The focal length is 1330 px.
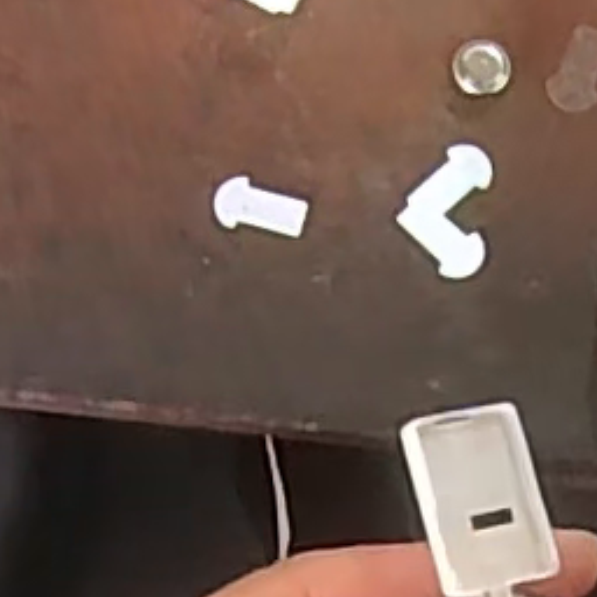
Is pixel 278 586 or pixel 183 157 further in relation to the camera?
pixel 183 157

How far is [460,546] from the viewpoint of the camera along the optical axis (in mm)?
204

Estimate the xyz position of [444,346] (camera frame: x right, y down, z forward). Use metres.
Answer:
(0.027, 0.009, 0.247)

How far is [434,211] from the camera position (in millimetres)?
251

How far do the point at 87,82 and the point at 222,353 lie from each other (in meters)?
0.060

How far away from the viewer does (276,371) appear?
0.246 m

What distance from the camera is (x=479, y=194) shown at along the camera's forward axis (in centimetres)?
25.3

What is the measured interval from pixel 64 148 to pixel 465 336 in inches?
3.32

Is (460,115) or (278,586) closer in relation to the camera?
(278,586)

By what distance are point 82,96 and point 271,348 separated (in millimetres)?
62

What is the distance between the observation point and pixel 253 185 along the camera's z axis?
252 mm

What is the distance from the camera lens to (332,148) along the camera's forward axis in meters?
0.254

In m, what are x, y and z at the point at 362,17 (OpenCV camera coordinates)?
(0.013, -0.056, 0.260)

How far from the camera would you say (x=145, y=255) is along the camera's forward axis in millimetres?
250

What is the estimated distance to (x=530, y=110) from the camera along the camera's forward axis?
0.256 m

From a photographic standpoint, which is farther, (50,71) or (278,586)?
(50,71)

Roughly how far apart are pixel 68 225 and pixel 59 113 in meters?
0.023

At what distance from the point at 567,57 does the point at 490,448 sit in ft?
0.284

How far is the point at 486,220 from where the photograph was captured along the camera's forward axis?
252 millimetres

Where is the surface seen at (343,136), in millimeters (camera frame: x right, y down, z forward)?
(9, -31, 255)

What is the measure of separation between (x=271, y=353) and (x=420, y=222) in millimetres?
38
